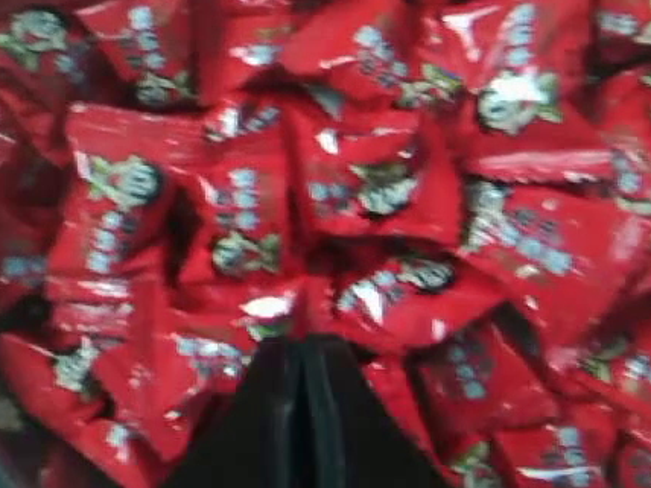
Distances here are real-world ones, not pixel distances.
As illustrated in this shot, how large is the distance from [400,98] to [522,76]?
0.03 m

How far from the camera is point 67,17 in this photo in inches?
6.36

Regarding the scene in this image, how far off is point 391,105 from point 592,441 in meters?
0.09

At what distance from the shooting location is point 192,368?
159mm

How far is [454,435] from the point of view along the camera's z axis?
0.18 meters

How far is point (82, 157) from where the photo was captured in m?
0.16

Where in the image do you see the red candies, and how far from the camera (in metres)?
[355, 183], 0.151 metres

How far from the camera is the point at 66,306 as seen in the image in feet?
0.57

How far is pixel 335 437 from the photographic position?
0.09 m

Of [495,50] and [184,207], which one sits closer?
[495,50]

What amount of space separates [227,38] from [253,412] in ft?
0.33

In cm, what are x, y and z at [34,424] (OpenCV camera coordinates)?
(-6.8, 4.2, 17.8)

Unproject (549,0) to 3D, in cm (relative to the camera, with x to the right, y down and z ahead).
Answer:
(4.4, -4.8, 14.7)

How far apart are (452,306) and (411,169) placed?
31 millimetres

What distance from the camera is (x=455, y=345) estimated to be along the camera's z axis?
0.17m

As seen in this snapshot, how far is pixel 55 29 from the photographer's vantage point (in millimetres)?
160
